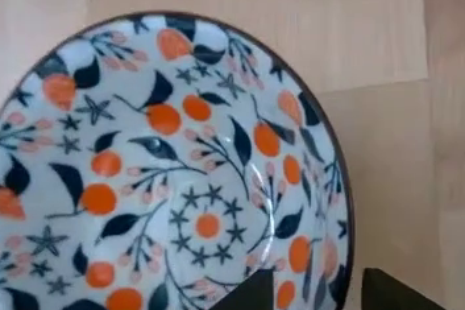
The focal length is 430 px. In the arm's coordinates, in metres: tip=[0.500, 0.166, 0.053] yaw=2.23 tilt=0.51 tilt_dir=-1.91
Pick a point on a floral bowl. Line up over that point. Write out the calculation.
Floral bowl: at (162, 184)
Where the gripper would land: (321, 287)
Gap right in the image ~ -0.066 m
Gap up in the image ~ 0.034 m
Image right, in the arm's axes = (cos(yaw), sin(yaw)) = (cos(2.23), sin(2.23)) = (-0.612, 0.790)
Image up, in the arm's axes = (-sin(yaw), cos(yaw)) = (-0.790, -0.612)
Move = gap right * image right + gap up * image up = -0.066 * (-0.612, 0.790) + 0.034 * (-0.790, -0.612) = (0.014, -0.073) m
Target = tip + move = (0.500, 0.166) + (0.014, -0.073) = (0.514, 0.093) m
Distance to move = sqrt(0.014**2 + (-0.073)**2) = 0.074 m
Lined up already (within 0.02 m)? 0.074 >= 0.02, so no
